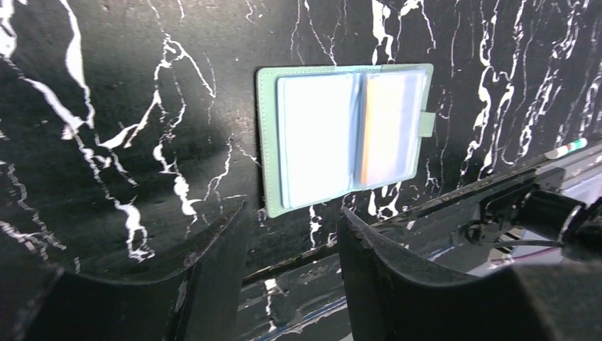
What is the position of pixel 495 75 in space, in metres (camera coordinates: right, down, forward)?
(0.208, -0.102, 0.316)

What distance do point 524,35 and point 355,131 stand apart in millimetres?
236

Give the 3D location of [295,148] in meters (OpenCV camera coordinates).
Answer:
(0.000, -0.018, 0.221)

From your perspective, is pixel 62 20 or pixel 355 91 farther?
pixel 355 91

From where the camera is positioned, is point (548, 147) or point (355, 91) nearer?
point (355, 91)

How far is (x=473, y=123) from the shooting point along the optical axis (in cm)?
32.4

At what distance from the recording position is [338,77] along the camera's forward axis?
217 millimetres

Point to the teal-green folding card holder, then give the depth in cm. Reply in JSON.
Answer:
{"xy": [341, 135], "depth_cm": 23.5}

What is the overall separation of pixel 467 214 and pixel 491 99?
0.468 feet

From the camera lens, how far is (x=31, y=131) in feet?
0.494

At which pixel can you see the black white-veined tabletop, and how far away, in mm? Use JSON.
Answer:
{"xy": [106, 106], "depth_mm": 162}

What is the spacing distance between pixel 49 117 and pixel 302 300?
0.796 ft

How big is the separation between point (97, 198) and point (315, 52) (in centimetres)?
16.4

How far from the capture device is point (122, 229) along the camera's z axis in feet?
0.615

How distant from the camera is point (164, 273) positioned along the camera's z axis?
0.225 feet

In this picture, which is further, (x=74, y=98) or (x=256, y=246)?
(x=256, y=246)

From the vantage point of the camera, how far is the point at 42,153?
0.510 feet

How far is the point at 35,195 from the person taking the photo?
160mm

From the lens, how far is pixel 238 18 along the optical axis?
0.586 feet
